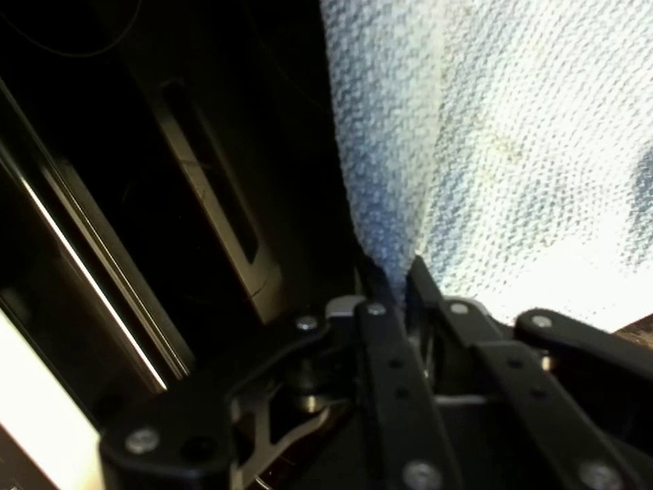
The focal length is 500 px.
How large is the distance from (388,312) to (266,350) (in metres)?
0.037

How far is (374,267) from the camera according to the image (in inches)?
6.17

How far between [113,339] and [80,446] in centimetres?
12.5

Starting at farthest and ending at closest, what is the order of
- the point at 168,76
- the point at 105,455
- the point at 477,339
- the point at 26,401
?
1. the point at 168,76
2. the point at 26,401
3. the point at 477,339
4. the point at 105,455

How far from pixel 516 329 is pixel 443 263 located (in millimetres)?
68

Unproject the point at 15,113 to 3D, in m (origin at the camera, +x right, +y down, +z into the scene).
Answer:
(-0.264, -0.112, 0.412)

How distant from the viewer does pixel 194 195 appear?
554 mm

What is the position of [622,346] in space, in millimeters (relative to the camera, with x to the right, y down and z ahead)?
(67, 23, 116)

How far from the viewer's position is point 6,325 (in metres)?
0.343

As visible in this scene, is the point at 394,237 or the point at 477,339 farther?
the point at 394,237

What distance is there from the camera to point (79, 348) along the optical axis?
0.448m

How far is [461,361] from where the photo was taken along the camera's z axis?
117mm

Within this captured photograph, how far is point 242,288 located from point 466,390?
505 millimetres

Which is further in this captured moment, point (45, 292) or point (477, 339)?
point (45, 292)

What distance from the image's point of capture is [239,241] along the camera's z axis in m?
0.626

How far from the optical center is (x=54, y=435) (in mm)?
354

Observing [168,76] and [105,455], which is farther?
[168,76]

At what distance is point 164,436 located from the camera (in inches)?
3.34

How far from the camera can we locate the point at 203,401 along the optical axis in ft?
0.307

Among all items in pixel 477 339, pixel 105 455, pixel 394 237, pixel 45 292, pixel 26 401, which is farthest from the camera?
pixel 45 292

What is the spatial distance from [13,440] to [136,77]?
0.350 meters

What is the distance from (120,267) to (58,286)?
6.3 cm

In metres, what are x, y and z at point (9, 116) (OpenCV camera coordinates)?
(-0.269, -0.109, 0.410)
